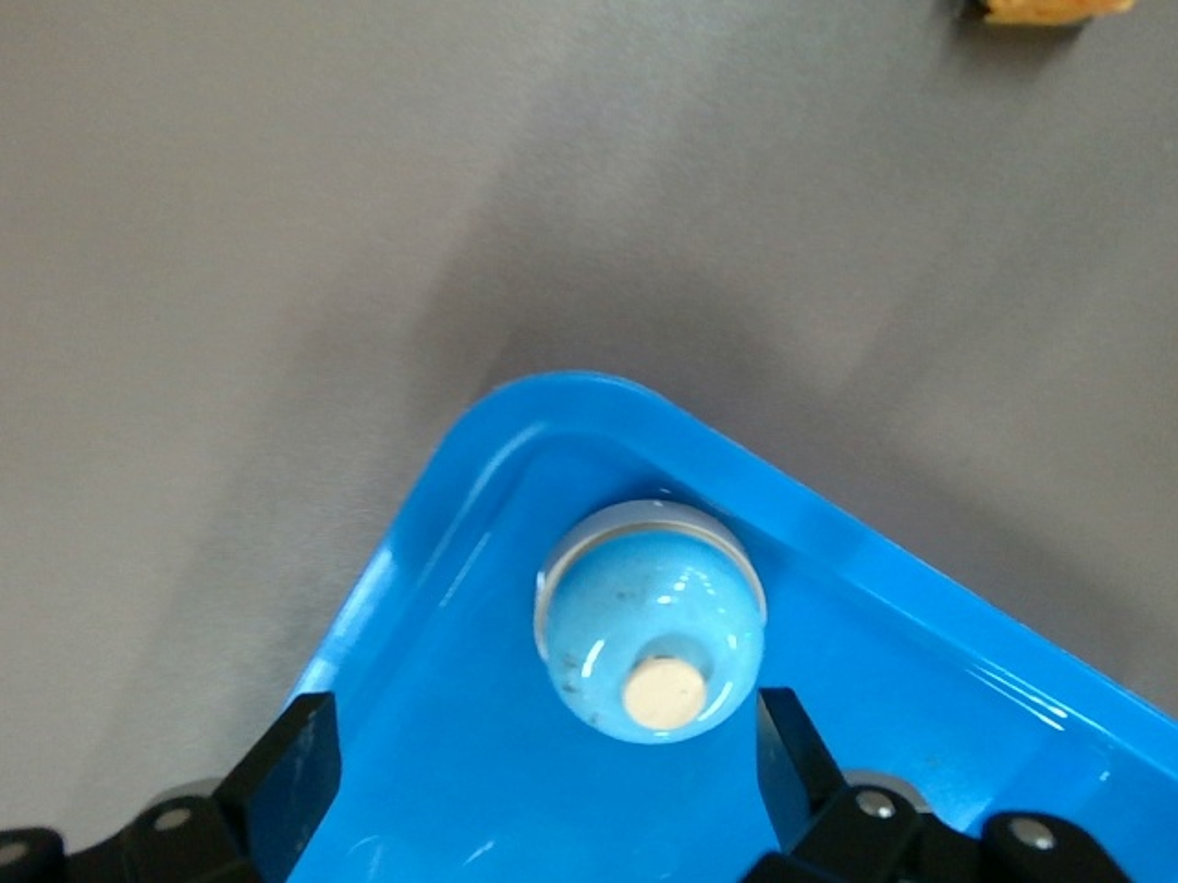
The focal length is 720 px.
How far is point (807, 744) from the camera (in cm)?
12.3
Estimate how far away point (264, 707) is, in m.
0.221
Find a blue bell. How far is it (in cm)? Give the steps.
Pixel: (654, 617)
Opposite edges: (650, 501), (650, 744)
Apparent size = 744 - 501 = 243 px
True size ~ 6.3 cm
Distance = focal length * true size / apparent size = 720 * 6.3 / 243 = 18.7 cm
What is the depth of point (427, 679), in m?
0.215
